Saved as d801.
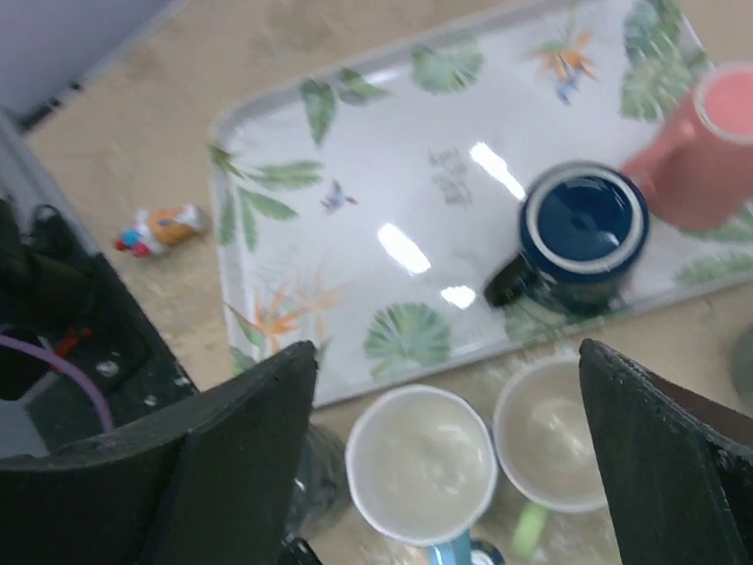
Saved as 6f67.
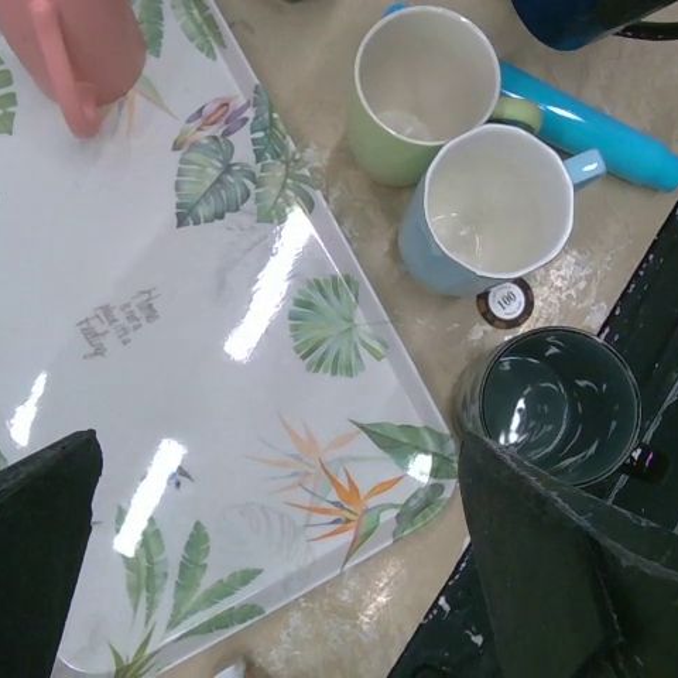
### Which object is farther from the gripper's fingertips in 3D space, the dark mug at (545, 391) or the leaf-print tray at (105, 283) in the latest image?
the leaf-print tray

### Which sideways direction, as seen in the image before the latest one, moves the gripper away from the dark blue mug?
left

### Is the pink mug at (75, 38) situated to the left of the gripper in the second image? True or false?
true

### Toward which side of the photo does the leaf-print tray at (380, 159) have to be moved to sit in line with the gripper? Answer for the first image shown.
right

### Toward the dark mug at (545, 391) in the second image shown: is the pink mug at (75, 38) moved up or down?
down

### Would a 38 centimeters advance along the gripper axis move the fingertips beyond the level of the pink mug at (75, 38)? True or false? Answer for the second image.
true

